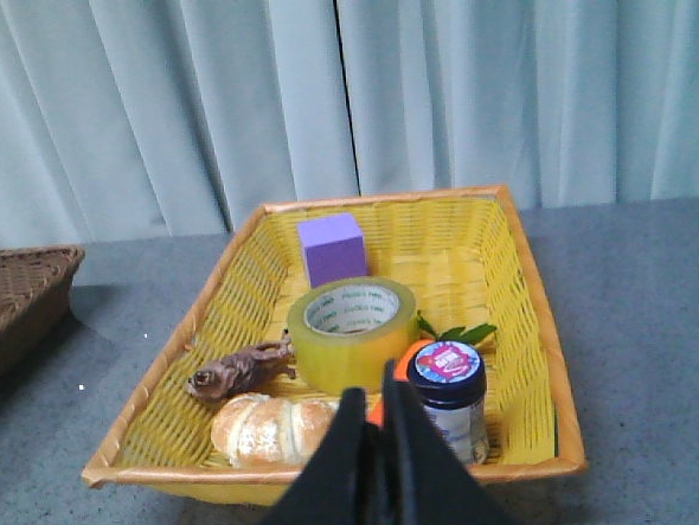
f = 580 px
**Which direction, right or left, would a robot push the brown toy lizard located at (238, 369) to get it to the dark-lidded jar located at (451, 397)?**
Right.

**From the bread roll located at (279, 430), is the gripper toward the right or left edge of the image?**
Right.

**In the photo, is the bread roll located at (279, 430) further right or further left than the yellow basket located at (532, 357)?**
Left.

**Does a 300 mm forward stroke of the gripper leave the fingertips short of the dark-lidded jar located at (451, 397)? True or false?**
False.

